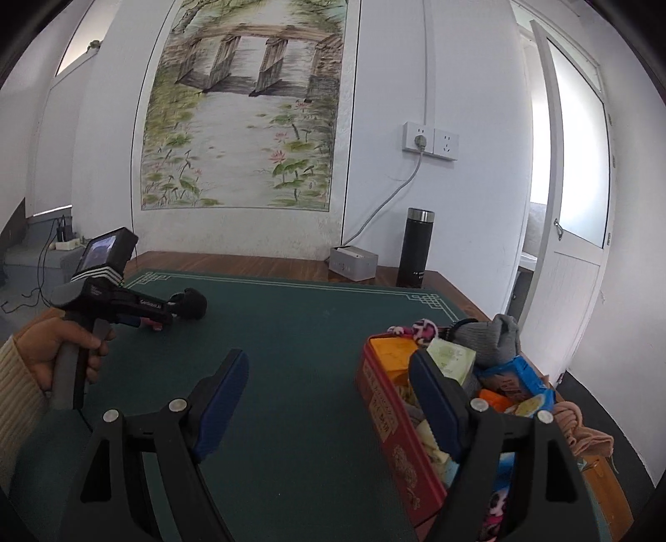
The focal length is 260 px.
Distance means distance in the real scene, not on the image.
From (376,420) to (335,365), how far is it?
0.103 meters

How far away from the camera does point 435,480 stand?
118 millimetres

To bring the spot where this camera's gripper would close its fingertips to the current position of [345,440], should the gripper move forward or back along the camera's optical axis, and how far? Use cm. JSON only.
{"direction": "forward", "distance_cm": 8.0}

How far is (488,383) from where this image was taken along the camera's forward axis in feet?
0.679

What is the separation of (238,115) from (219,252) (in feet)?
1.399

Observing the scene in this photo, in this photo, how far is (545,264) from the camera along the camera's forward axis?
64.1cm

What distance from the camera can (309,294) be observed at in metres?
0.515

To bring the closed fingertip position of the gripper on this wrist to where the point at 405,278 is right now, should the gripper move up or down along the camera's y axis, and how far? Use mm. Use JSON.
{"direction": "up", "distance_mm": 52}

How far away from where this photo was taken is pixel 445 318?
1.508ft

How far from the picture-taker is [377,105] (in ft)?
1.946

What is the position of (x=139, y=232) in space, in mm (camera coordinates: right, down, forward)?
(-653, -181, 699)

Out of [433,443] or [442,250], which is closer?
[433,443]

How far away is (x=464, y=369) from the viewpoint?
0.594ft

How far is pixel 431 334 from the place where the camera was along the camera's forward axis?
0.844ft

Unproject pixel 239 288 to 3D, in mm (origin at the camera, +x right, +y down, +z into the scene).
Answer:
(-184, 9, 509)

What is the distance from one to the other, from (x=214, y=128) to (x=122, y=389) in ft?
2.349

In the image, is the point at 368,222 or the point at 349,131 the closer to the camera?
the point at 349,131

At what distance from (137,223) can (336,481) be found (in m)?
0.923

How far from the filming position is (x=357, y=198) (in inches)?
27.26

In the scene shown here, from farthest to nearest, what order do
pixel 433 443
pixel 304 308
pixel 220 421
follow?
pixel 304 308
pixel 433 443
pixel 220 421

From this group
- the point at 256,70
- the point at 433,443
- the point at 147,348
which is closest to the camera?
the point at 433,443

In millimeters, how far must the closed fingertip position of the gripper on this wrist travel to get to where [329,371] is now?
189

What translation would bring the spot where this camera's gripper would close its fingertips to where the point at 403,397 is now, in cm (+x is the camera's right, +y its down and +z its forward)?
(6.9, 6.8, 8.6)

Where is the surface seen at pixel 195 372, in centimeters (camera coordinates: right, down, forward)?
(-16.0, 10.6, 26.8)

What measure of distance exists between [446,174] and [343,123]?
338 millimetres

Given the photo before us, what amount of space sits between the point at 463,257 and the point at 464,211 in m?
0.153

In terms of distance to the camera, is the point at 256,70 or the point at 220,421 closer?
the point at 220,421
